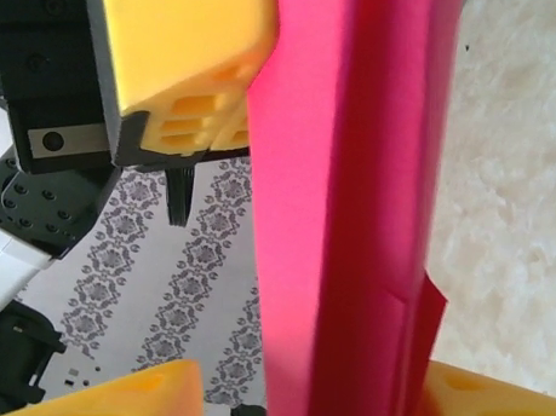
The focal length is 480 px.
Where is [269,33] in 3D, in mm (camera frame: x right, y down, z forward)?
(-1, -25, 67)

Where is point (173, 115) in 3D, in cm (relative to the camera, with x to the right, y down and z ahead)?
(-1.8, -1.6, 8.5)

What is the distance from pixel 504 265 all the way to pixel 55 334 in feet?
1.329

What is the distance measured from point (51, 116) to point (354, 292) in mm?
115

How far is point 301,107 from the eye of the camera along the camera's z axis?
0.063m

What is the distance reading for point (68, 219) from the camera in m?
0.254

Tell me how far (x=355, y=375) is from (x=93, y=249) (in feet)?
2.418

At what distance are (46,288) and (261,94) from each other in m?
0.761

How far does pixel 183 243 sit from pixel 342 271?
28.07 inches

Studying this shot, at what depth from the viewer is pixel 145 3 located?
2.82 inches

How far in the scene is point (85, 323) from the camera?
75.6 centimetres

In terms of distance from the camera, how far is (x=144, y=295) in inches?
30.09

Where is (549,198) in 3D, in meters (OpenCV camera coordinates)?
(0.232, -0.008, 0.393)

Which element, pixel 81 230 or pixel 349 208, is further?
pixel 81 230

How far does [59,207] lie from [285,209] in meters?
0.213

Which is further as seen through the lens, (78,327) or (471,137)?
(78,327)

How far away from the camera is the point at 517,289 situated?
38.9 cm

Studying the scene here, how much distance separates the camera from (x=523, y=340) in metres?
0.363

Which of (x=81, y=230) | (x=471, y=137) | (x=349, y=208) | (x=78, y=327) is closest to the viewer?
(x=349, y=208)

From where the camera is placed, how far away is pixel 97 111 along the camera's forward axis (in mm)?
146

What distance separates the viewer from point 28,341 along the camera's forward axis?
0.410m

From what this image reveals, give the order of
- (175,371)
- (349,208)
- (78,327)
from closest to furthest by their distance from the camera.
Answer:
(349,208) → (175,371) → (78,327)

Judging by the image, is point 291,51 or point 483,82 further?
point 483,82
